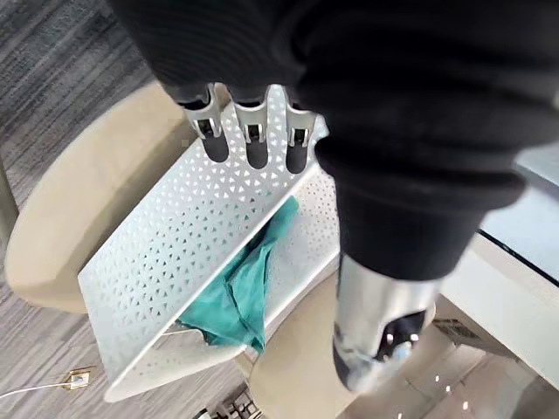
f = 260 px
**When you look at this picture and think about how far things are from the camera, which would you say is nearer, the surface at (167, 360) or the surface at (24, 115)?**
surface at (167, 360)

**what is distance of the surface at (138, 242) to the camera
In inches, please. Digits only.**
9.8

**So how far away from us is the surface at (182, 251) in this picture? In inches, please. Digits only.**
9.0

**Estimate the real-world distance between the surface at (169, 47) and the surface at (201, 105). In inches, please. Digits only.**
1.7

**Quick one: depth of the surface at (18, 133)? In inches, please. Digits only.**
18.5

